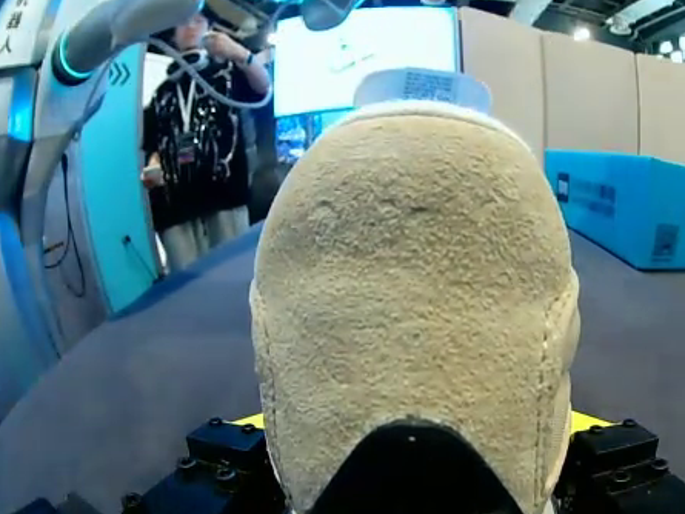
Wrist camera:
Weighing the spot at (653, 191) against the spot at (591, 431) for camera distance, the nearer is the spot at (591, 431).
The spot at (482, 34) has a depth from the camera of 1535 millimetres.
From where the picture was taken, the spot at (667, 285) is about 216 millimetres away.
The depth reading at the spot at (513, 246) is 58 millimetres.
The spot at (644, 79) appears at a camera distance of 1355 millimetres.
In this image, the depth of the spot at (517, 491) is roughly 49 millimetres.
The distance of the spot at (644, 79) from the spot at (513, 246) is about 2845 millimetres.
